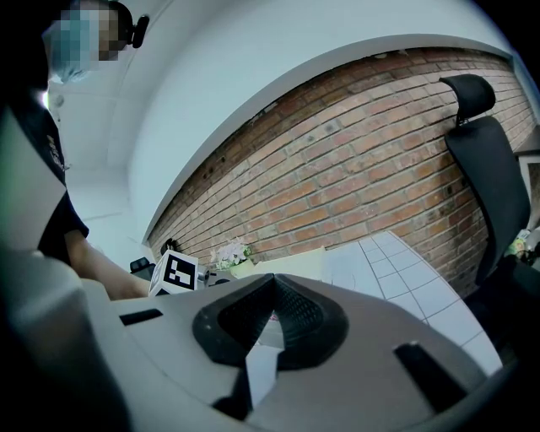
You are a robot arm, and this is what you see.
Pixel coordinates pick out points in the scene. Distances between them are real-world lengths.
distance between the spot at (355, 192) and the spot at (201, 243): 1.054 m
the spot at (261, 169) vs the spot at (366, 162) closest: The spot at (366, 162)
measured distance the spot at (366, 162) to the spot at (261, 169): 0.445 m
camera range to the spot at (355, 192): 0.432 m
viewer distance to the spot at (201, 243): 0.922 m
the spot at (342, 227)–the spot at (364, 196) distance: 0.149 m
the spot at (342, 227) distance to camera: 0.474 m
